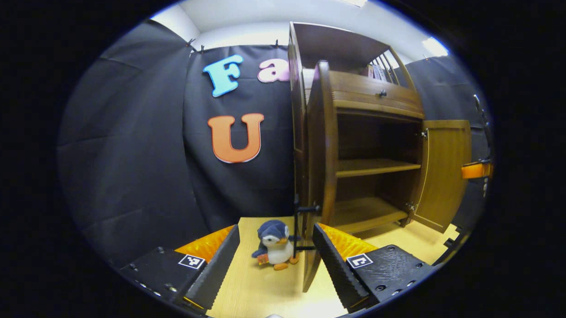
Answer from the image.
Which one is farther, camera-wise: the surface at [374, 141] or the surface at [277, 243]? The surface at [374, 141].
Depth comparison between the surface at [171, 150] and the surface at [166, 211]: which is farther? The surface at [171, 150].
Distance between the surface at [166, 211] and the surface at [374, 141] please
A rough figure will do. Approx. 1.14 m.
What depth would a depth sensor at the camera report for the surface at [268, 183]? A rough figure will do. Approx. 0.78 m.
